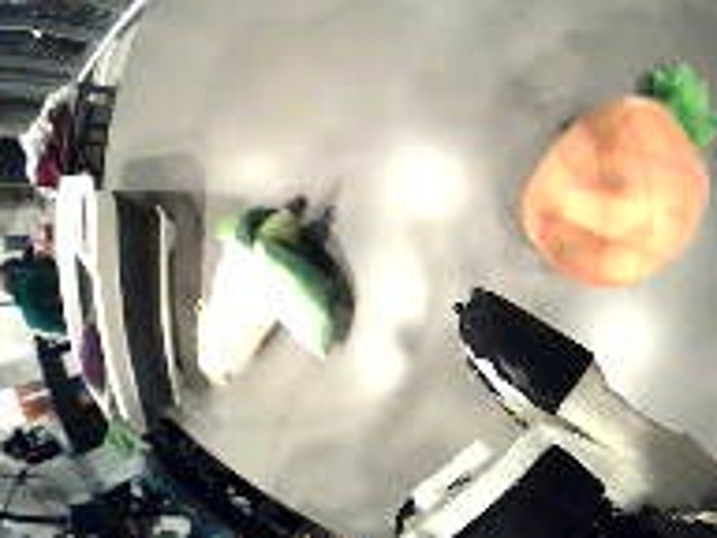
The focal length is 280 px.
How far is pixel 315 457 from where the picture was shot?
11.10 inches

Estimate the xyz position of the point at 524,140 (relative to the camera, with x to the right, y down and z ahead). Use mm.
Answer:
(112, -88, 160)

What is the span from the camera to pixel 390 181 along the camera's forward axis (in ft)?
0.681

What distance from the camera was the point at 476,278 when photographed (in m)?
0.188

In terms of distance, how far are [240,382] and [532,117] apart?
1.294 feet

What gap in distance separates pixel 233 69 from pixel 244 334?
29.9 cm

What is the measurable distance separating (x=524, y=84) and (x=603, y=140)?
0.100m

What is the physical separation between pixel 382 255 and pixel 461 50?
0.172 metres

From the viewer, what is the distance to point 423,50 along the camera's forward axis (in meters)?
0.180

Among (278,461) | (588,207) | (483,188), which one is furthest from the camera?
(278,461)

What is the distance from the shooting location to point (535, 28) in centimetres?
13.9

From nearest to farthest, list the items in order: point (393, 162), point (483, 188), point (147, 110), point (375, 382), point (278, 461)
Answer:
point (483, 188)
point (393, 162)
point (375, 382)
point (278, 461)
point (147, 110)

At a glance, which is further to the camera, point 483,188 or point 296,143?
point 296,143

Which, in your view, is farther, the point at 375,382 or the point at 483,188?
the point at 375,382

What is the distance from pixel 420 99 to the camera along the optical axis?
18.8 centimetres

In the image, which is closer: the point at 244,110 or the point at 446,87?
the point at 446,87

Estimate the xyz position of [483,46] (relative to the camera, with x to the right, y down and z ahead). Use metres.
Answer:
(0.091, -0.166, 0.160)

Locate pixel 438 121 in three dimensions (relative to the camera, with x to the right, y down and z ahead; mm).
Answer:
(58, -108, 185)

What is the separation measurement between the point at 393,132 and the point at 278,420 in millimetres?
321

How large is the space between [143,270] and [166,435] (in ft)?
1.421

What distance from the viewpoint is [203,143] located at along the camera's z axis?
0.306m

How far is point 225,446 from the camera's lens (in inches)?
14.50

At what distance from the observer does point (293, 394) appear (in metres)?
0.281
